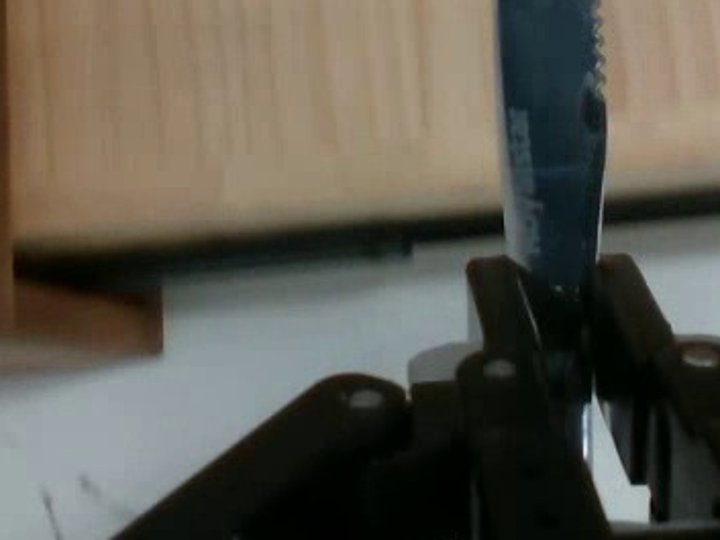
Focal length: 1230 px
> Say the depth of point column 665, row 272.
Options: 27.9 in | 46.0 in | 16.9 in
16.9 in
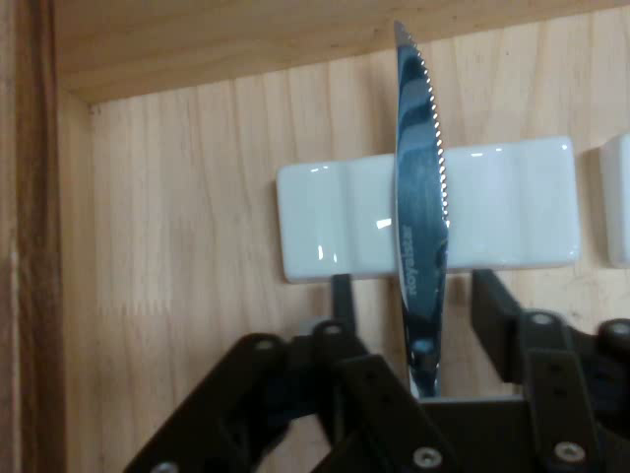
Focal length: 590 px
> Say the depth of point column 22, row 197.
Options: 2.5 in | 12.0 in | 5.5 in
5.5 in
